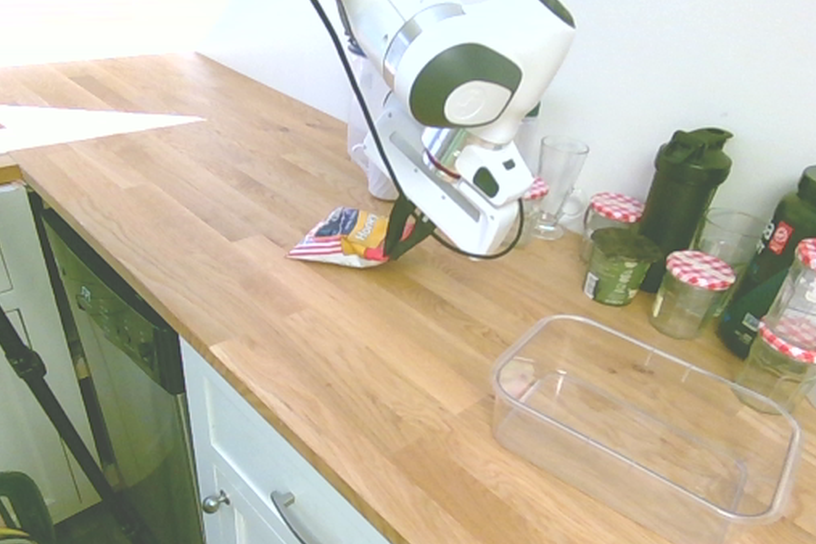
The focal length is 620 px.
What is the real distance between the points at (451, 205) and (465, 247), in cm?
4.9
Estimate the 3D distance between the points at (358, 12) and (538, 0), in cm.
15.8
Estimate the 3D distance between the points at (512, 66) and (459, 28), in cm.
6.1
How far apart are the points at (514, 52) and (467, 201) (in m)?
0.171
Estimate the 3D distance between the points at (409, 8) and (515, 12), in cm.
9.1
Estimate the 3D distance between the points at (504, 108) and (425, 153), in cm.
12.7
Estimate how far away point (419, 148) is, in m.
0.691
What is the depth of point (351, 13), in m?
0.567
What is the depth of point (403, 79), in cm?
53.4
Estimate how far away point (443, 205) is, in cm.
70.0
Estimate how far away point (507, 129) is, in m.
0.625
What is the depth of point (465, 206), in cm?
68.6
